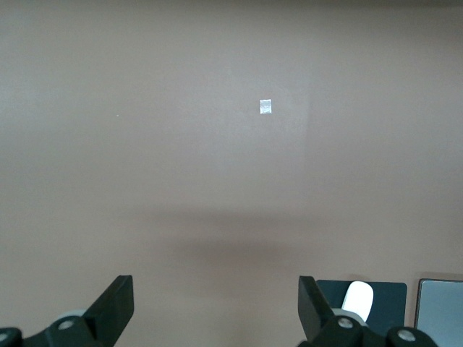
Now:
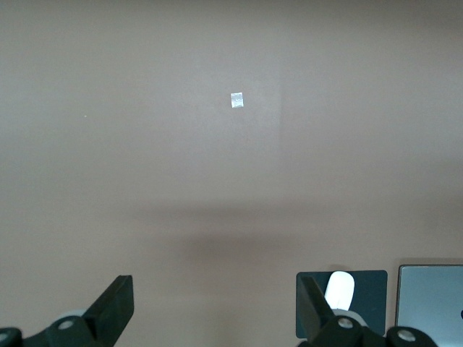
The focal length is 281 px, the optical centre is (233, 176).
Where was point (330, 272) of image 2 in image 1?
[349, 282]
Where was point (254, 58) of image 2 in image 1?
[284, 66]
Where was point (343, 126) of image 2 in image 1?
[370, 136]
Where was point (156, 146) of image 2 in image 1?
[184, 148]
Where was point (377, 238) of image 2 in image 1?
[399, 250]
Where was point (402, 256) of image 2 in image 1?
[424, 271]
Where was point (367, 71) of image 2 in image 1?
[396, 84]
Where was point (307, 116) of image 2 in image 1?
[333, 125]
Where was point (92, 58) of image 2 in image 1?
[127, 60]
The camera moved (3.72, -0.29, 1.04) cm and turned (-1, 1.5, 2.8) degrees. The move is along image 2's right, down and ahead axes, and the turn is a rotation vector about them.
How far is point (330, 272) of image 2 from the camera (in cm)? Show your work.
Same point in image 1: (349, 282)
Lens distortion: small
Corrected for the turn = (349, 282) rotated by (1, -1.5, -2.8) degrees = (345, 270)
Shift in x = 345 - 330 = 15 px
Pixels from centre = 345 - 233 = 112 px
Depth = (focal length * move right - pixels from centre * move ahead) / shift = (281 * 3.72 - 112 * 1.04) / 15 = (1045.32 - 116.48) / 15 = 928.84 / 15 = 61.9 cm
